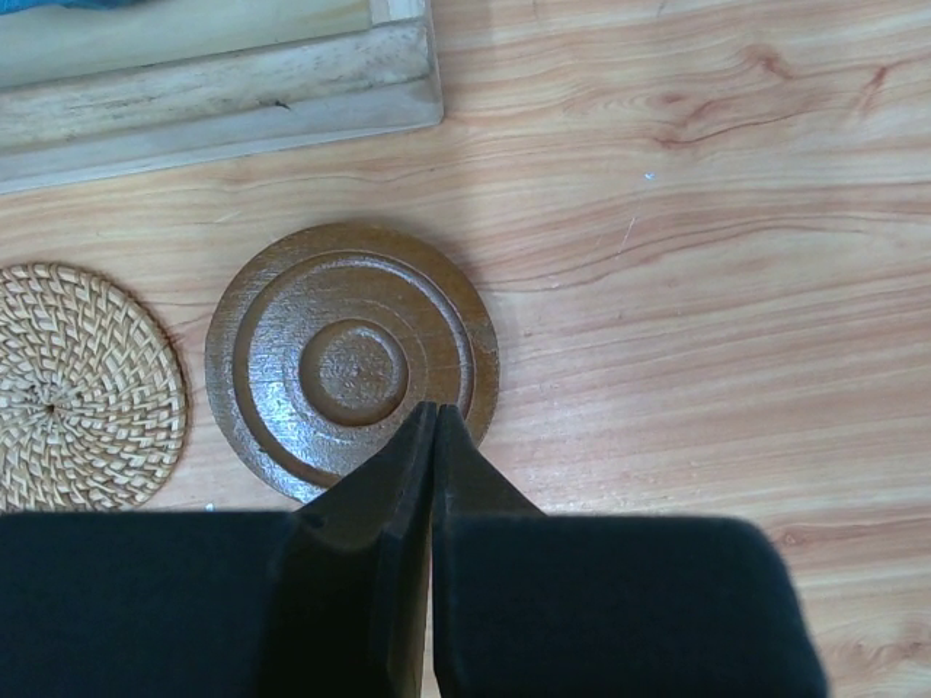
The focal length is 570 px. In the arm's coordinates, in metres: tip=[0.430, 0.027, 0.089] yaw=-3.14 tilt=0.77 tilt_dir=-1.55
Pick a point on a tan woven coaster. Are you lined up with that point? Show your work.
Tan woven coaster: pixel (92, 384)
Where the gripper would land, going straight down: (446, 383)
Offset right in the picture ≈ -0.137 m
Offset up in the picture ≈ -0.003 m
Picture right, in the arm's axes = (cos(yaw), sin(yaw)) = (cos(-3.14), sin(-3.14)) = (-1.000, -0.002)
Picture up, in the arm's axes = (-sin(yaw), cos(yaw)) = (0.002, -1.000)
Move = offset right * picture right + offset up * picture up = -0.137 * (-1.000, -0.002) + (-0.003) * (0.002, -1.000) = (0.137, 0.003) m
Goal = tip + move = (0.430, 0.027) + (0.137, 0.003) = (0.567, 0.030) m
Length of the move = sqrt(0.137^2 + 0.003^2) = 0.137 m
Lined up (within 0.02 m)? 0.137 >= 0.02, so no
